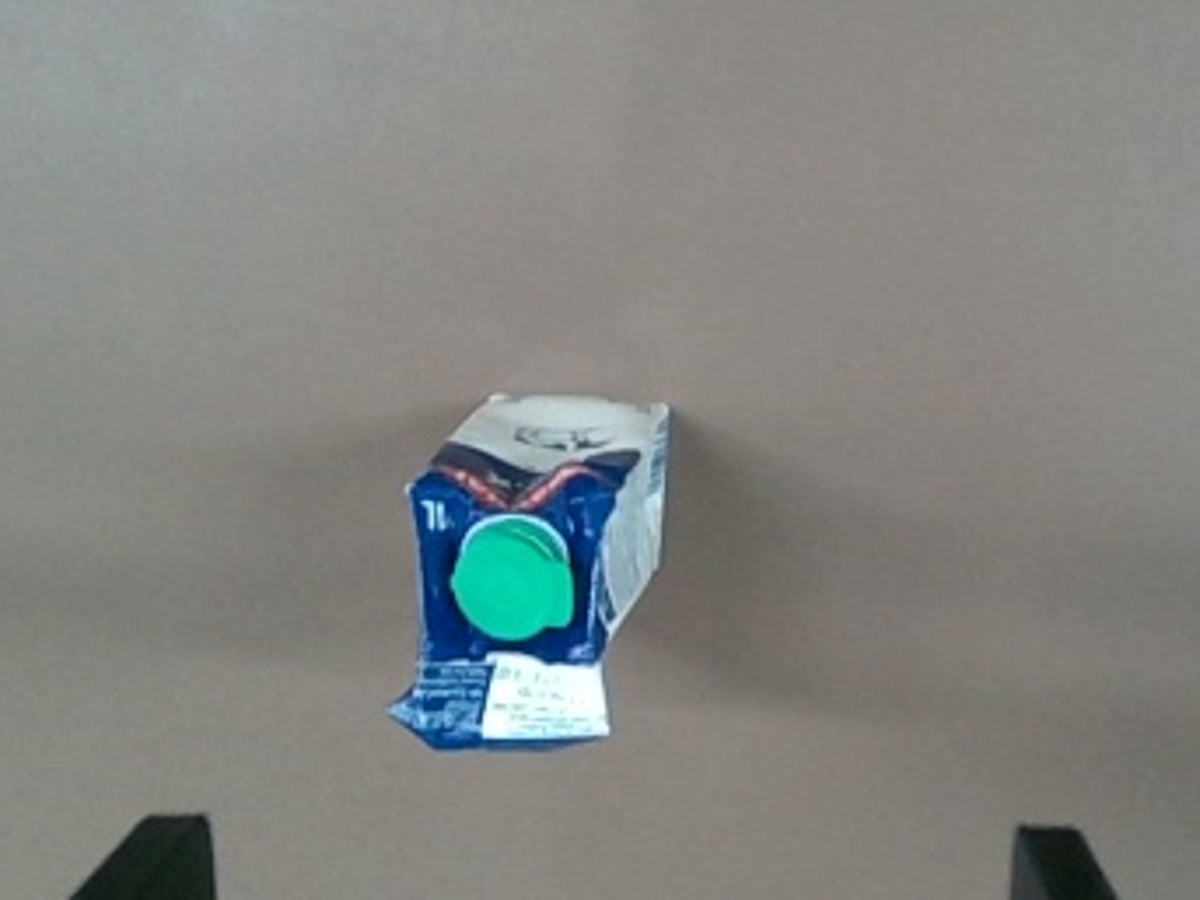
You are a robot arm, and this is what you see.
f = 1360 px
### Quick check: width of the green cap?
1.3 inches

